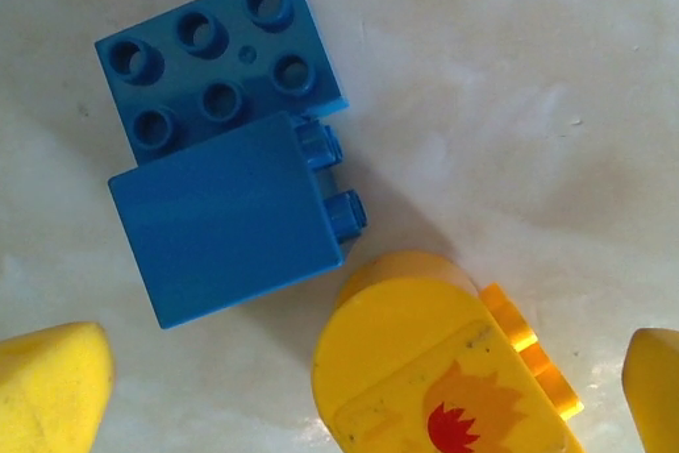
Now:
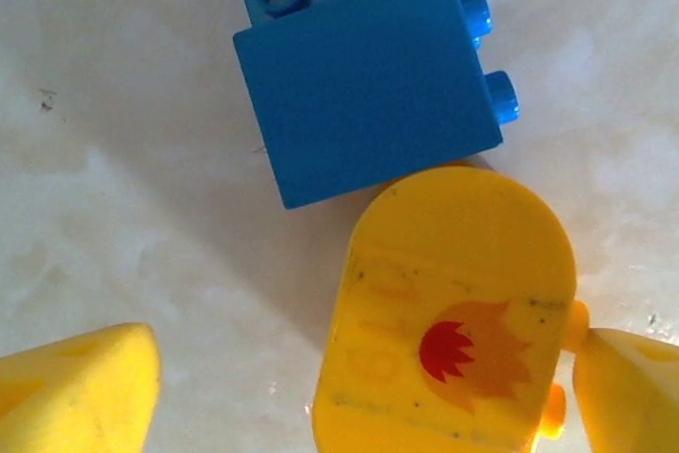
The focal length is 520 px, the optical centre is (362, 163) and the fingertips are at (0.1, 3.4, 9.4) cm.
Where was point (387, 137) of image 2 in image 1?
[246, 263]
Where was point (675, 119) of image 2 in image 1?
[523, 209]
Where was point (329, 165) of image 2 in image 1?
[198, 289]
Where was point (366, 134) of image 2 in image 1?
[228, 261]
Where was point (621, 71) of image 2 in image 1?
[473, 169]
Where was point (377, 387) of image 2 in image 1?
out of view
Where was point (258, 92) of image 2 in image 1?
[132, 229]
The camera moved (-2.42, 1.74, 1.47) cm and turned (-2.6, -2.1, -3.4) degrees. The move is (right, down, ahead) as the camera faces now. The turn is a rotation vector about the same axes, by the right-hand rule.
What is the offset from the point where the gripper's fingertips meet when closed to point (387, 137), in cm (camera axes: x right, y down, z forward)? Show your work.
Same point in image 1: (246, 263)
Lens distortion: small
Corrected for the turn = (246, 263) rotated by (2.6, 2.1, 3.4) degrees = (262, 232)
Parallax in x = 262 − 387 = -125 px
Pixels from centre = 262 − 362 = -100 px
Depth = (focal length × move right − pixels from centre × move ahead) / parallax = (520 × (-2.42) − (-100) × 1.47) / (-125) = (-1258.4 − (-147)) / (-125) = -1111.4 / (-125) = 8.9 cm
Right of the camera = (x − centre x) × depth / focal length = (387 − 362) × 8.9 / 520 = 0.4 cm
Down from the camera = (y − centre y) × depth / focal length = (137 − 163) × 8.9 / 520 = -0.4 cm
From the fingertips = (right, down, depth) − fingertips = (0.4, -0.4, 8.9) − (0.1, 3.4, 9.4) = (0.3, -3.8, -0.5) cm
Between the fingers? no
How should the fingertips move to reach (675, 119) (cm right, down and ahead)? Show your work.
Same point in image 1: (523, 209)
Lens distortion: small
Corrected for the turn = (523, 209) rotated by (2.6, 2.1, 3.4) degrees = (541, 196)
Parallax in x = 541 − 675 = -134 px
Pixels from centre = 541 − 362 = 179 px
Depth = (focal length × move right − pixels from centre × move ahead) / parallax = (520 × (-2.42) − 179 × 1.47) / (-134) = (-1258.4 − 263.13) / (-134) = -1521.53 / (-134) = 11.4 cm
Right of the camera = (x − centre x) × depth / focal length = (675 − 362) × 11.4 / 520 = 6.9 cm
Down from the camera = (y − centre y) × depth / focal length = (119 − 163) × 11.4 / 520 = -1.0 cm
From the fingertips = (right, down, depth) − fingertips = (6.9, -1.0, 11.4) − (0.1, 3.4, 9.4) = (6.8, -4.4, 2.0) cm
Between the fingers? no
